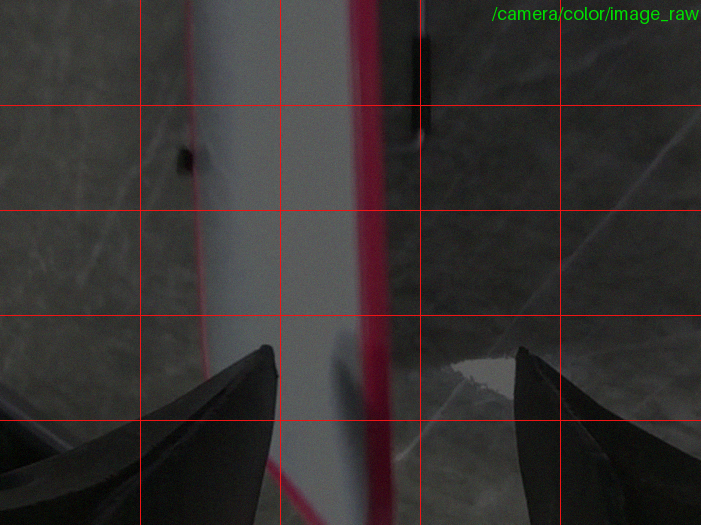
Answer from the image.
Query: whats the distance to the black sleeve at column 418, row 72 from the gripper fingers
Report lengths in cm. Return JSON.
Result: {"result_cm": 24.5}
